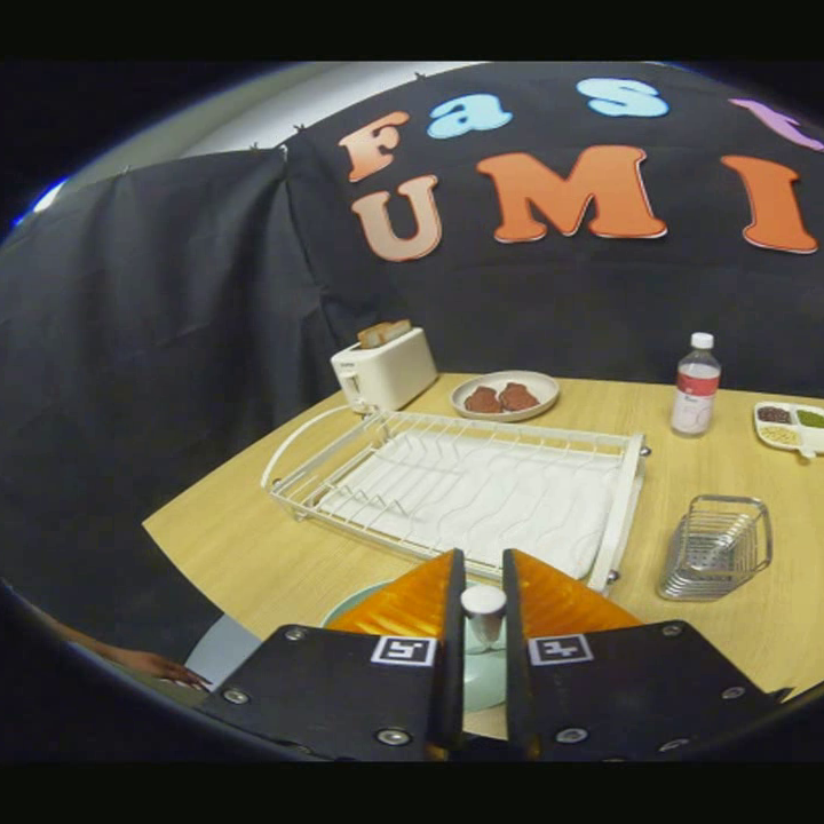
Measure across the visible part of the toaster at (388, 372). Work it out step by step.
True span ≈ 23.3 cm
Edge pixels: (341, 388), (432, 358)
Span in the image = √((432 - 341)² + (388 - 358)²) = 96 px
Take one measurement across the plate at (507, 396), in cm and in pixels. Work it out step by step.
True span ≈ 22.5 cm
Edge pixels: (451, 396), (557, 396)
Span in the image = 557 - 451 = 106 px
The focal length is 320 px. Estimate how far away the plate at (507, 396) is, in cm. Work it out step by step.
Depth = focal length × true span / span in the image = 320 × 22.5 / 106 = 67.9 cm
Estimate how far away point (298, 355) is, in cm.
96.2
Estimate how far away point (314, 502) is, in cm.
47.9
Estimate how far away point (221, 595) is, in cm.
31.7
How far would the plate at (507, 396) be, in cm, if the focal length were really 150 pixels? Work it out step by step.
Depth = focal length × true span / span in the image = 150 × 22.5 / 106 = 31.8 cm
